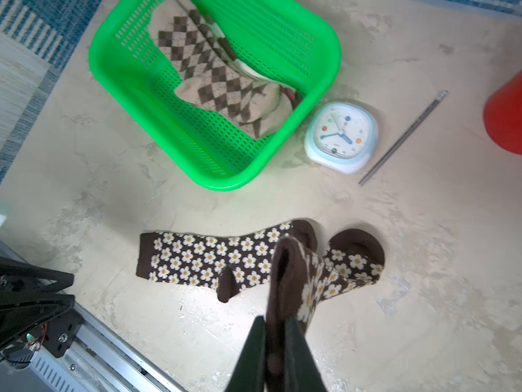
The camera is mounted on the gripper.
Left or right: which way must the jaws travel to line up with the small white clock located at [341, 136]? right
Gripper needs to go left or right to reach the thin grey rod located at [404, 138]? right
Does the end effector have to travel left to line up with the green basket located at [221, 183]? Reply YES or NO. YES
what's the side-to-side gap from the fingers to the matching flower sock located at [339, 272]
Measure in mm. right: 90 mm
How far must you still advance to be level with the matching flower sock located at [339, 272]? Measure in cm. around 18.6 cm
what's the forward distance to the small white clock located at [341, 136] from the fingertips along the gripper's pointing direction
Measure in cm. around 28.8 cm
